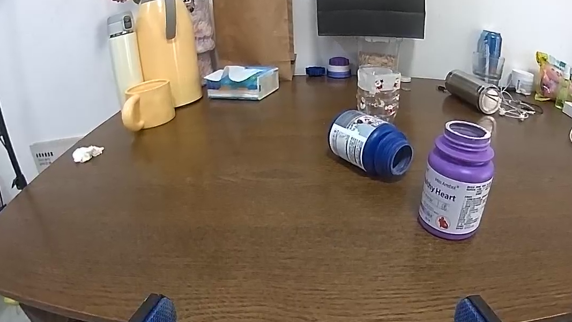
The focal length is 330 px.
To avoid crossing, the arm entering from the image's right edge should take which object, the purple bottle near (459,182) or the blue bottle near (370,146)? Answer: the purple bottle
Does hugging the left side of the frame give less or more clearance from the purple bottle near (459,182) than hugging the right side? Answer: more
